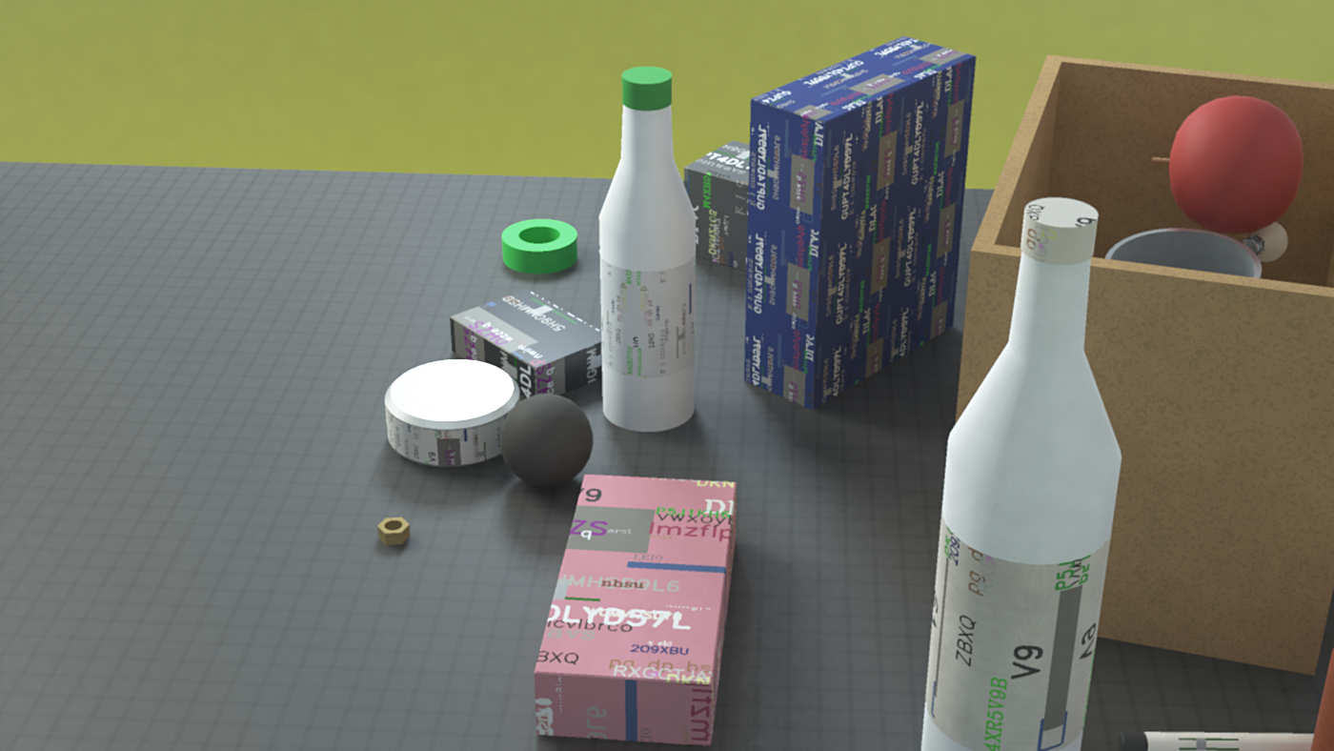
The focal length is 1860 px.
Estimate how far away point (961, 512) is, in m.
0.823
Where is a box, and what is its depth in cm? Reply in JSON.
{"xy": [855, 216], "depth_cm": 118.5}
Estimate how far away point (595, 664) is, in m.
0.927
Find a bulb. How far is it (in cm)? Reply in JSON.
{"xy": [1267, 242], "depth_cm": 109.3}
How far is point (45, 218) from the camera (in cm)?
148.8
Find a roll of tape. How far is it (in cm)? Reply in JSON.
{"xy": [539, 246], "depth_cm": 139.9}
